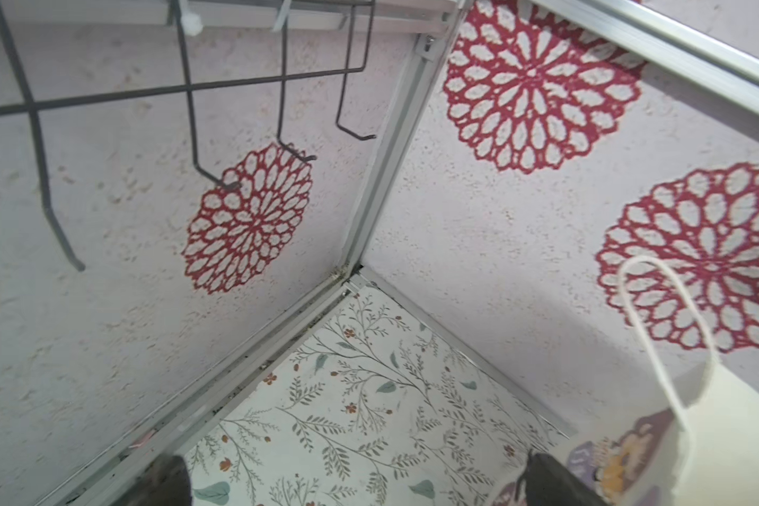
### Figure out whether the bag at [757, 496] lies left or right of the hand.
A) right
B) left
A) right

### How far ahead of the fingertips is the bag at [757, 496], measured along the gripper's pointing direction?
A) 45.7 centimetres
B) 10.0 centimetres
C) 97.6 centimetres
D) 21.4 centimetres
B) 10.0 centimetres

